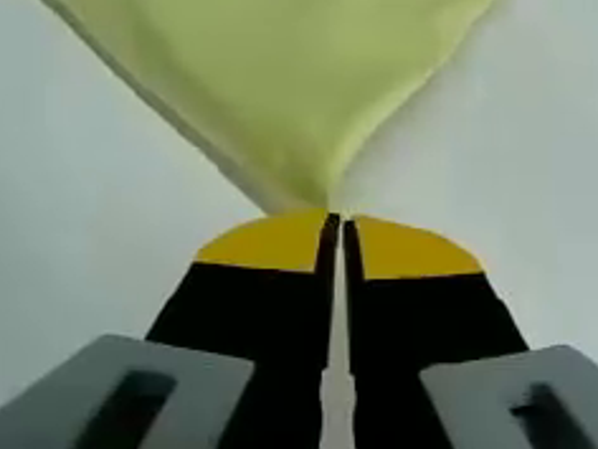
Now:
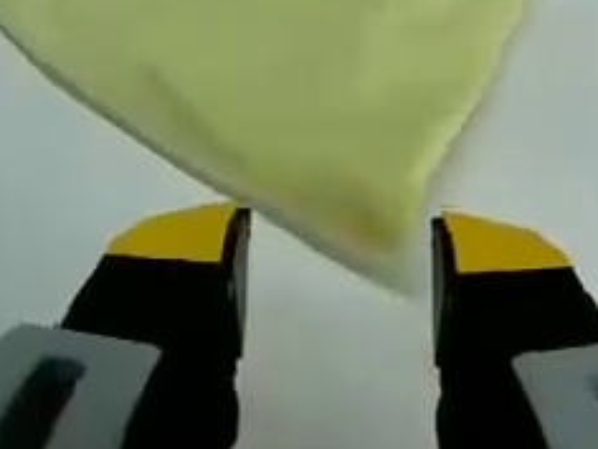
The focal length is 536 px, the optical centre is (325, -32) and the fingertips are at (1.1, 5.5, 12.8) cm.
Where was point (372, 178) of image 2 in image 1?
[312, 133]
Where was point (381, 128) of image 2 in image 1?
[333, 88]
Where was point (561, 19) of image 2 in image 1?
[525, 29]
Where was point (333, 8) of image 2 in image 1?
out of view
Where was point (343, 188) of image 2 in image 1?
[281, 137]
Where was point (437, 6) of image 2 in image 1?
out of view
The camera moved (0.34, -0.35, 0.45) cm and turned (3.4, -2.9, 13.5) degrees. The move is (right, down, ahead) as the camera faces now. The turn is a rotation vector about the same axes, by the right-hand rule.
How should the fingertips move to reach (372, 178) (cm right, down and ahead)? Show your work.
Match in image 1: (312, 133)
Lens distortion: too large to triangulate
Depth: about 14.8 cm
Right of the camera: about 1.4 cm
Down from the camera: about 6.2 cm
From the fingertips = (right, down, depth) - fingertips = (1.4, 6.2, 14.8) - (1.1, 5.5, 12.8) = (0.3, 0.7, 2.0) cm
Would closing now pinch that exact spot? no
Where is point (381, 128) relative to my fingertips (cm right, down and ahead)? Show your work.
Match in image 1: (333, 88)
Lens distortion: too large to triangulate
Depth: about 16.0 cm
Right of the camera = (x - centre x) * depth / focal length = (381 - 325) * 16.0 / 536 = 1.7 cm
Down from the camera = (y - centre y) * depth / focal length = (128 - (-32)) * 16.0 / 536 = 4.8 cm
From the fingertips = (right, down, depth) - fingertips = (1.7, 4.8, 16.0) - (1.1, 5.5, 12.8) = (0.6, -0.7, 3.2) cm
Would closing now pinch that exact spot? no
